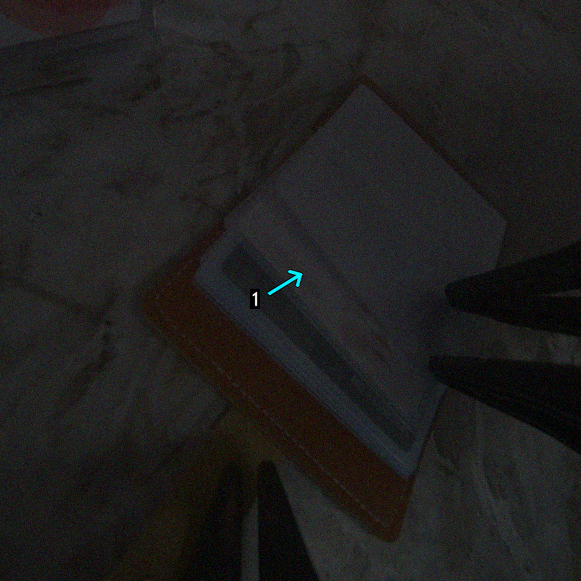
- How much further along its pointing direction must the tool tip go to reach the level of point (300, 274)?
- 4.5 centimetres
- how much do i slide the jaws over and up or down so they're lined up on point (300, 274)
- 1.9 centimetres right, then 3.9 centimetres up
